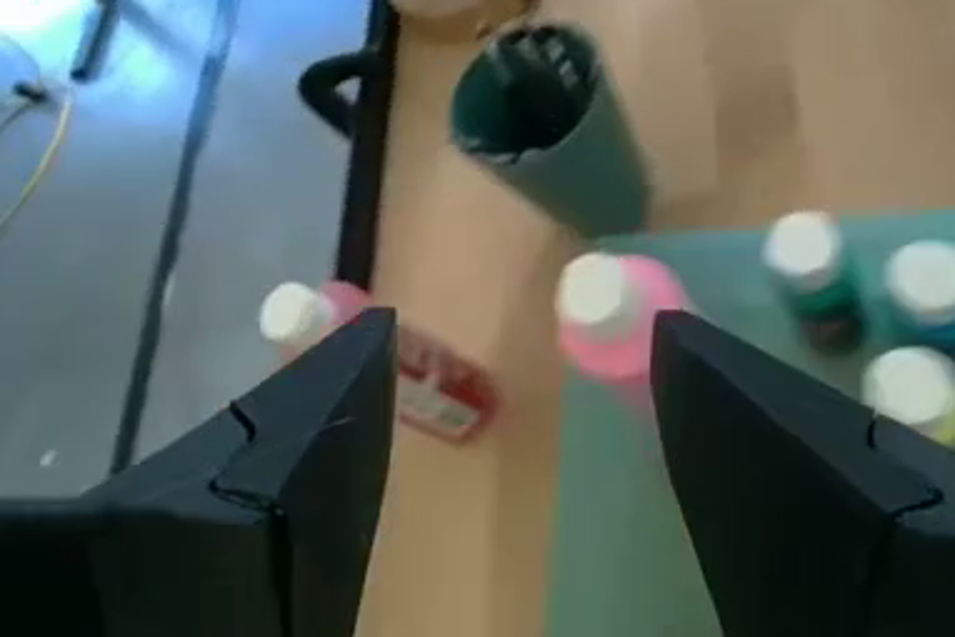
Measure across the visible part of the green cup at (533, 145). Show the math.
Physical span ≈ 7.4 cm
Opposite edges: (484, 166), (621, 110)
Span in pixels = √((621 − 484)² + (166 − 110)²) = 148 px
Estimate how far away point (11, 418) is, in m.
2.12
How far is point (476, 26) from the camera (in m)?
0.61
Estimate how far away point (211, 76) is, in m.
2.39
